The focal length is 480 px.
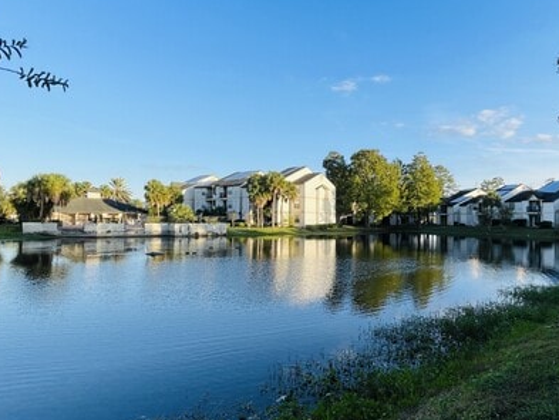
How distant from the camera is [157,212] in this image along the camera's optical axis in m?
78.7

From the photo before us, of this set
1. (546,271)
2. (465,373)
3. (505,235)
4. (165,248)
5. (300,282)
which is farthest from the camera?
(505,235)

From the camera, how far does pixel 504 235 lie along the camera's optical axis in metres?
67.4

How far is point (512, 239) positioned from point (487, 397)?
61.4m

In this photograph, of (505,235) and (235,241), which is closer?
(235,241)

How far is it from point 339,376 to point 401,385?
1.98 m

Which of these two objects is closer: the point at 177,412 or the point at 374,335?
the point at 177,412

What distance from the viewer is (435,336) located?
41.6 feet

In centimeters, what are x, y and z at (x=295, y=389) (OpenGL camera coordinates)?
(32, -351, -938)

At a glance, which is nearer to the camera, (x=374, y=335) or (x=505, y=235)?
(x=374, y=335)

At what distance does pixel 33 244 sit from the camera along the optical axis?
50.0 m

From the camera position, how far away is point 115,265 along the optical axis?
3142cm

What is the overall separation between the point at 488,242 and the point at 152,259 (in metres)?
40.6

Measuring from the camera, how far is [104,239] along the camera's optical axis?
58549 millimetres

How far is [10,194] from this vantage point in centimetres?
7030

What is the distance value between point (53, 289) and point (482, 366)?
19344mm

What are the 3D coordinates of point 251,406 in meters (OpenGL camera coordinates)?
(-0.50, -3.51, -8.61)

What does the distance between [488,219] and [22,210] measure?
70.7 metres

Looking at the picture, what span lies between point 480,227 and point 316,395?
76.3 meters

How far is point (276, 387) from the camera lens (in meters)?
9.54

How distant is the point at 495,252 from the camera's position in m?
41.2

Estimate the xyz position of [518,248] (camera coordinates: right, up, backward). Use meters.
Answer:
(23.56, -3.79, -45.87)

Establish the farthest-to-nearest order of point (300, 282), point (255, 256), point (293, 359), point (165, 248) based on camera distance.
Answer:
point (165, 248) → point (255, 256) → point (300, 282) → point (293, 359)
